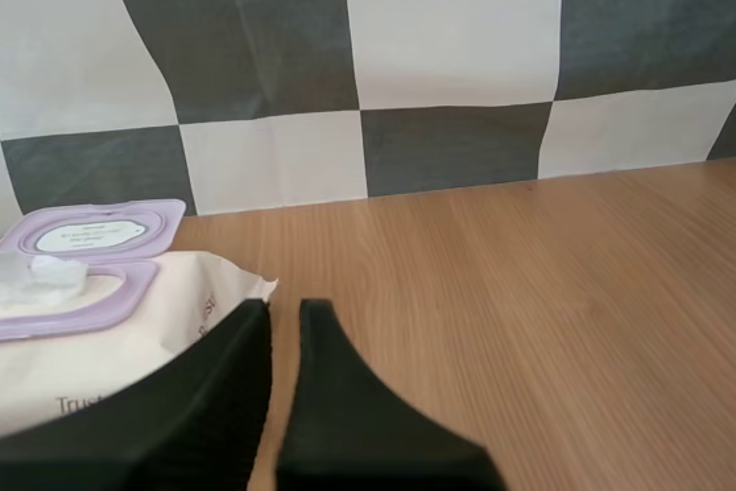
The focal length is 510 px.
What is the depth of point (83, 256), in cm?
29.4
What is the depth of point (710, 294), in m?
0.31
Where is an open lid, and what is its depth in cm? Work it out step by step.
Location: (90, 234)
Opposite edges: (1, 239), (177, 227)
Span in pixels = sqrt((177 - 1)**2 + (239 - 227)**2) = 176 px
Physical span ~ 10.6 cm
Distance = focal length * physical span / span in pixels = 510 * 10.6 / 176 = 30.7 cm
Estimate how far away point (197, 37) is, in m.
0.38
